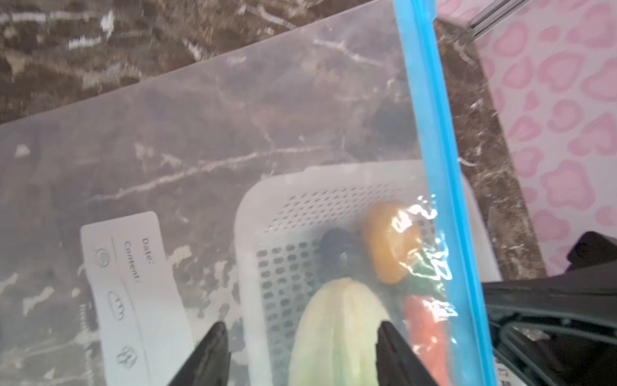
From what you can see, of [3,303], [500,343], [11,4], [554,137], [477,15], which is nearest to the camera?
[500,343]

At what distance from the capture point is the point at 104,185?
0.256m

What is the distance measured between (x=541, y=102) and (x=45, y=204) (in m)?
0.806

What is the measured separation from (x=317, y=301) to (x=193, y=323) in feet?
0.364

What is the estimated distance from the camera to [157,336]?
25.4 centimetres

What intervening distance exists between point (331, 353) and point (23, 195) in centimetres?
26.9

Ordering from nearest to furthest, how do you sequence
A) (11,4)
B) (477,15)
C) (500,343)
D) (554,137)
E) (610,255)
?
(500,343)
(610,255)
(11,4)
(554,137)
(477,15)

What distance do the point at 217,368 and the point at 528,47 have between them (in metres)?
0.796

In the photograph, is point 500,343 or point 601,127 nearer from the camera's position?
point 500,343

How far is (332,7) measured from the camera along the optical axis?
0.447m

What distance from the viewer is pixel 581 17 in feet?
1.781

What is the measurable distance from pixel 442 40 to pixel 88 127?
2.003 feet

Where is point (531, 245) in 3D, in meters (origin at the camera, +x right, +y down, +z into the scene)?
(0.403, 0.087, 0.557)

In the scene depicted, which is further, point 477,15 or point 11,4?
point 477,15

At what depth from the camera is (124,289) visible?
9.82 inches

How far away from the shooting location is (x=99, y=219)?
9.86 inches

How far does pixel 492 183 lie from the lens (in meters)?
0.545

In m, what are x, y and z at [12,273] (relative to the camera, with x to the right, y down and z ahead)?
(-0.220, 0.055, 0.218)

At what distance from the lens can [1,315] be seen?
0.211 metres

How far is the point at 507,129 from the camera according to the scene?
2.192 ft

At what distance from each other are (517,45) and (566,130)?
0.199 metres

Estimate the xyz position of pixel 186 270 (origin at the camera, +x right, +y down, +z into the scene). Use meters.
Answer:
(-0.112, 0.065, 0.275)
